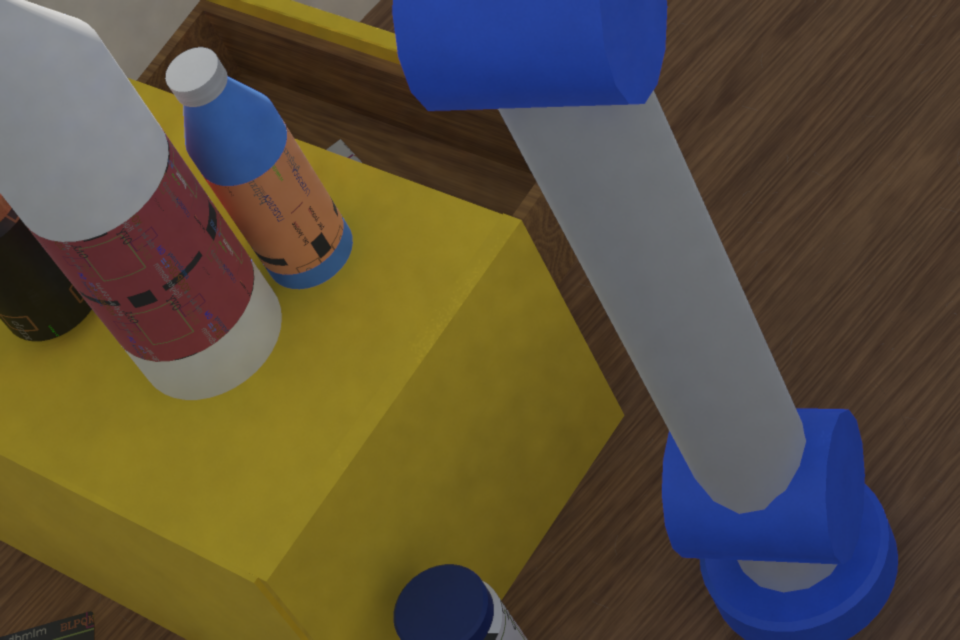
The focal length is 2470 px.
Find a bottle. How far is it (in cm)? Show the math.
Location: (259, 173)
Edge pixels: (215, 193), (294, 140)
Span in pixels = sqrt((294 - 215)^2 + (193 - 140)^2) = 95 px
Real span: about 5.2 cm
Distance from the camera = focal length * real span / span in pixels = 2470 * 5.2 / 95 = 135.2 cm
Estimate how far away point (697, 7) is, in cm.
173.6
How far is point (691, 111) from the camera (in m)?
1.683
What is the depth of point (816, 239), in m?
1.588
